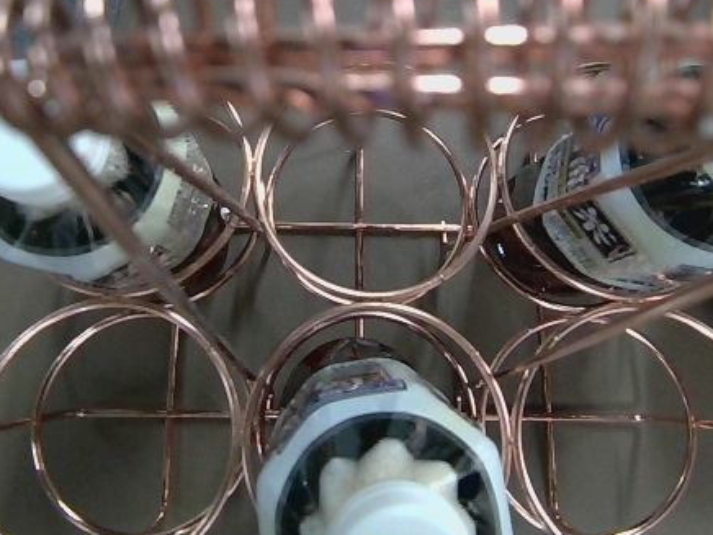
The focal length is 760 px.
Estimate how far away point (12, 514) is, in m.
0.340
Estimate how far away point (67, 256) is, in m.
0.197
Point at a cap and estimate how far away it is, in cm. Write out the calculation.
Position in the image: (396, 514)
Edge pixels: (336, 515), (465, 515)
Size in the image = 465 - 336 = 129 px
Actual size ≈ 2.7 cm
Depth = focal length × actual size / size in the image = 760 × 2.7 / 129 = 15.9 cm
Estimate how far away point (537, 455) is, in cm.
35.1
